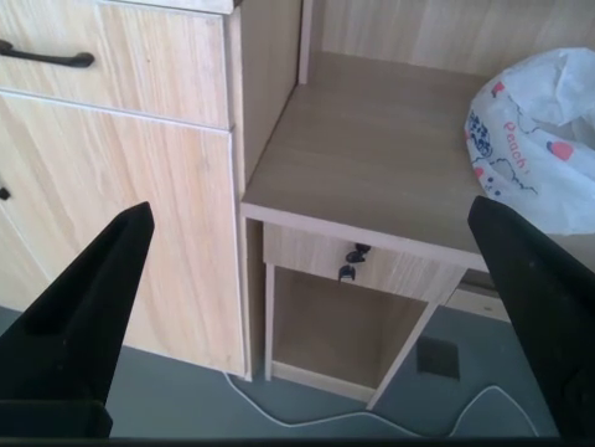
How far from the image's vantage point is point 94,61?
45.8cm

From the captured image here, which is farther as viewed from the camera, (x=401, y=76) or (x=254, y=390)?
(x=254, y=390)

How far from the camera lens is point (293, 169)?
619 millimetres

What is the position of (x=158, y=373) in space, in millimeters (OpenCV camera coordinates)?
(-392, 420, 1111)

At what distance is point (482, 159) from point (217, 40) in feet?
1.37

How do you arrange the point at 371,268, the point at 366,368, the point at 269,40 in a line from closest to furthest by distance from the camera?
1. the point at 269,40
2. the point at 371,268
3. the point at 366,368

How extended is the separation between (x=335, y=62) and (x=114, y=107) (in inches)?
18.74

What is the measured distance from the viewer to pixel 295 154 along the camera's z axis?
2.100 feet

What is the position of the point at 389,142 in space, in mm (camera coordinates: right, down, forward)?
(147, -130, 676)

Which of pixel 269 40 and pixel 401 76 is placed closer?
pixel 269 40

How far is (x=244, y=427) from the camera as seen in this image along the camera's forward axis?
1.04 meters

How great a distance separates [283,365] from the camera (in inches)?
40.30

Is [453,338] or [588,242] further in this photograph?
[453,338]

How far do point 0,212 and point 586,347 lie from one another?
3.040 ft

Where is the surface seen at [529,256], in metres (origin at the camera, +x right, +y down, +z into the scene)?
(0.056, 0.008, 0.103)

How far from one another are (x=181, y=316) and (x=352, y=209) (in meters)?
0.50

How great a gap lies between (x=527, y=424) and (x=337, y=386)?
0.52m

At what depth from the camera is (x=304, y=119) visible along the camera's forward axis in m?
0.70

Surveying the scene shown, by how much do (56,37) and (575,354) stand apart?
1.778 ft

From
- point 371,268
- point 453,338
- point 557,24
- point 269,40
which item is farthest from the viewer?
point 453,338

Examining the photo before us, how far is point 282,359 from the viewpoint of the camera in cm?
102.7

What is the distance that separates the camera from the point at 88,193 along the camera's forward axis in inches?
25.16

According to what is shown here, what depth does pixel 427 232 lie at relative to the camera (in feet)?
1.82
